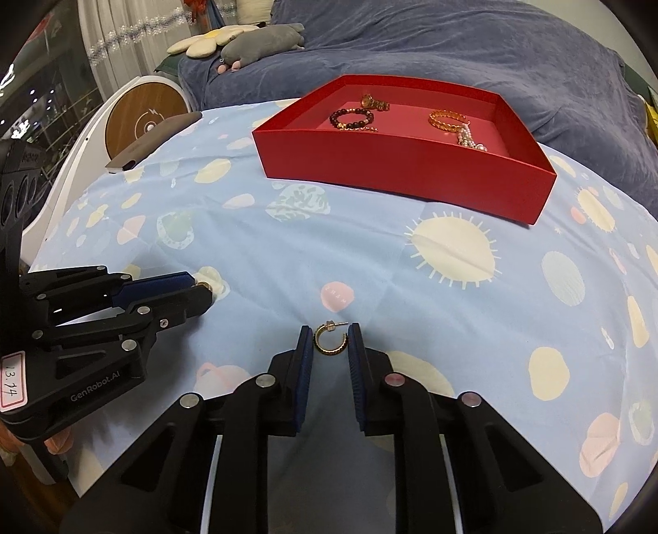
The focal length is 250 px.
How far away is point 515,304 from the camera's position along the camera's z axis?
0.121 meters

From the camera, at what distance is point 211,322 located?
0.454 ft

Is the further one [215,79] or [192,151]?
[215,79]

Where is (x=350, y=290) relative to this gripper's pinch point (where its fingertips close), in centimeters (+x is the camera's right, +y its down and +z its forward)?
(1.1, -2.3, 1.3)

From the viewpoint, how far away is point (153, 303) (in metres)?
0.108

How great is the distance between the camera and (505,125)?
21.7 centimetres

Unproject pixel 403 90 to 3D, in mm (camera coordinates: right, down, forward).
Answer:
(109, -258, 294)

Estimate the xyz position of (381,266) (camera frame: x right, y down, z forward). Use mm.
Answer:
(31, 0, 149)

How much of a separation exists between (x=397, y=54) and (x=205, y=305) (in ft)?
3.247

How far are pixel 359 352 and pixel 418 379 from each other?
0.121 feet

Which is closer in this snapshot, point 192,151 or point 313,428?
point 313,428

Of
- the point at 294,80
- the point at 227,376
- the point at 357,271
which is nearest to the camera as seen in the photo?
the point at 227,376

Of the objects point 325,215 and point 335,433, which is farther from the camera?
point 325,215

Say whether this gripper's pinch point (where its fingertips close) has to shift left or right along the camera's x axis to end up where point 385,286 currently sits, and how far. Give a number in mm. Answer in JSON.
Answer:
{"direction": "right", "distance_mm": 31}

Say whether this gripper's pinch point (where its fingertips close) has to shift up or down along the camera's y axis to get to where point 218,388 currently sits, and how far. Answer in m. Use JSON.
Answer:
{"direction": "down", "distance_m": 0.028}

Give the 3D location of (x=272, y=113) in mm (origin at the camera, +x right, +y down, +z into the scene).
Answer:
(-91, -244, 344)

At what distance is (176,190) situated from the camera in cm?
23.9

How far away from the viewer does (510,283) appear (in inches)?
5.11

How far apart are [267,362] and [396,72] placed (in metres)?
0.816

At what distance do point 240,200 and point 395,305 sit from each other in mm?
156

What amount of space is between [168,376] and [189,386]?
0.058 ft

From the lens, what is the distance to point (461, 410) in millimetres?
61

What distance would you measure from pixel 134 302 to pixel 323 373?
10.4 centimetres

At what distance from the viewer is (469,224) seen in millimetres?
160

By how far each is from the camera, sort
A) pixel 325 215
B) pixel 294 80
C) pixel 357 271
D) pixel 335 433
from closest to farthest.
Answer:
pixel 335 433 → pixel 357 271 → pixel 325 215 → pixel 294 80

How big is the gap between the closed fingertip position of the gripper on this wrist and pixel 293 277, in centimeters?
4.4

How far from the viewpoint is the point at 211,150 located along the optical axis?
287 millimetres
